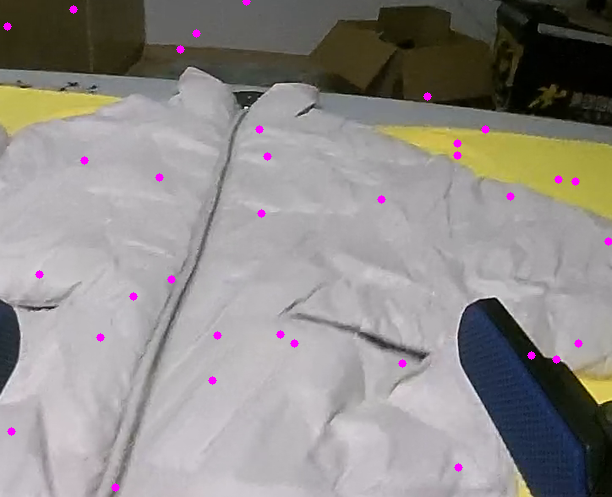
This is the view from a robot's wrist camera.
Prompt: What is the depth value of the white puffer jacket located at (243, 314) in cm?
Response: about 37.1 cm

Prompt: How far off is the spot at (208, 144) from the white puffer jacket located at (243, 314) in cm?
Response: about 29.1 cm

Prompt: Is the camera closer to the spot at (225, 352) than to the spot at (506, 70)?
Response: yes

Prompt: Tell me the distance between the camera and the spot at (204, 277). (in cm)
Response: about 40.8 cm

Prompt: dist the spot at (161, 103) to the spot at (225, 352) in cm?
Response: about 43.3 cm

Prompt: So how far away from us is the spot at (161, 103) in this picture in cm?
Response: about 66.1 cm

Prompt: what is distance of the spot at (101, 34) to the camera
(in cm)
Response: about 150.0 cm

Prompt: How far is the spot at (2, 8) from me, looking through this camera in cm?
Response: about 94.1 cm

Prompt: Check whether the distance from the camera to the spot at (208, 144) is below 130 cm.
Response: yes

